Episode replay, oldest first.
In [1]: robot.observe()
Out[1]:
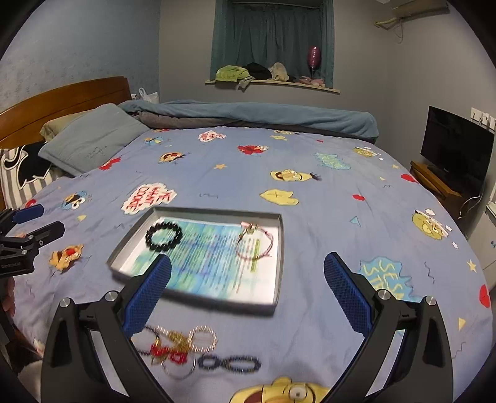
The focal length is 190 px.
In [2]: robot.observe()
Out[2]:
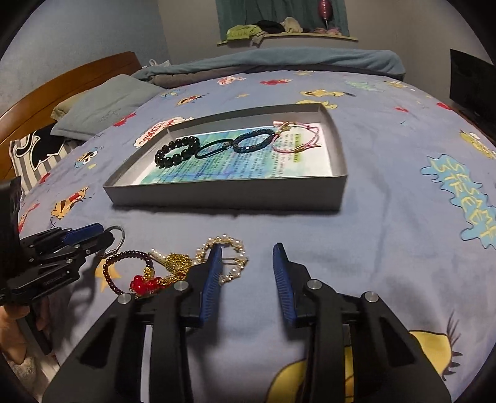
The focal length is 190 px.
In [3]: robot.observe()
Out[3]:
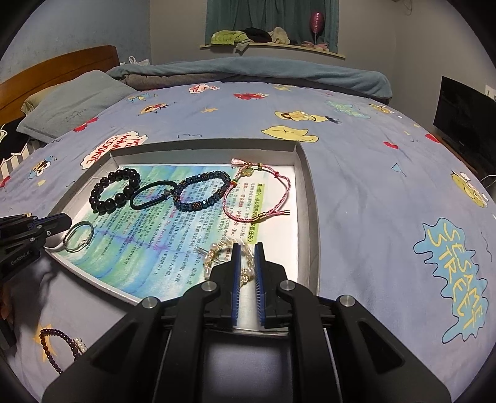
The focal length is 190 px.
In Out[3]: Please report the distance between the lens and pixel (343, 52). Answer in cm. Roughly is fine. 141 centimetres.
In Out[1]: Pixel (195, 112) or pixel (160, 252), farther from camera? Pixel (195, 112).
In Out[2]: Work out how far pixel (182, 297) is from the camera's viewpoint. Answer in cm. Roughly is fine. 7 centimetres.
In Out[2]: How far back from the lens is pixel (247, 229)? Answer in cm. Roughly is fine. 15 centimetres.
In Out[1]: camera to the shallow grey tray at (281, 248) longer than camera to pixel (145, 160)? No.
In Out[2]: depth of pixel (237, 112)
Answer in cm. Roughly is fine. 29 centimetres.
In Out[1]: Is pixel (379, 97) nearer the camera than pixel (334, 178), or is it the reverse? Pixel (334, 178).
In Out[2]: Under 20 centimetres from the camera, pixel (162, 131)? No.
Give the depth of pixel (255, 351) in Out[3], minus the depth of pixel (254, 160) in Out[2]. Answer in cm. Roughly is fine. -14 centimetres.
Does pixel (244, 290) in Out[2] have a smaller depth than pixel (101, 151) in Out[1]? Yes.
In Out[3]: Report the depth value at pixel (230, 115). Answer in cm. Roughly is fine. 42 centimetres.
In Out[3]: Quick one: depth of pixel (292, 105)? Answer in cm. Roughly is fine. 50 centimetres.
